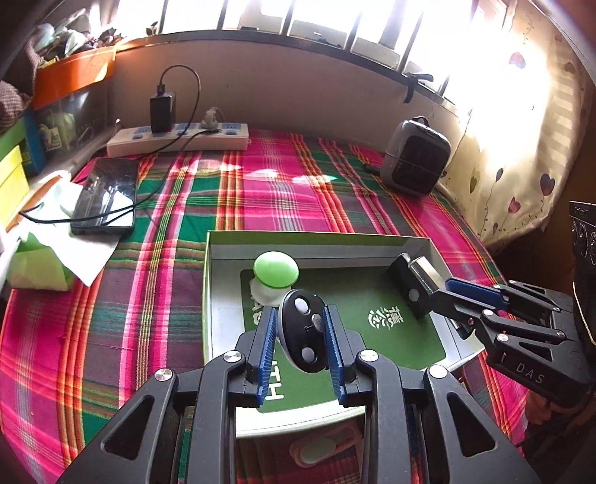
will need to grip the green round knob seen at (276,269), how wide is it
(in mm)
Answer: 34
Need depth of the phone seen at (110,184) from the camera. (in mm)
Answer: 202
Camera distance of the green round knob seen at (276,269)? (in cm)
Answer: 16.7
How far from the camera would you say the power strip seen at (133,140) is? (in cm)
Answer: 27.1
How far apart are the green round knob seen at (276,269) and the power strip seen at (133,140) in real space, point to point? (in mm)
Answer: 337
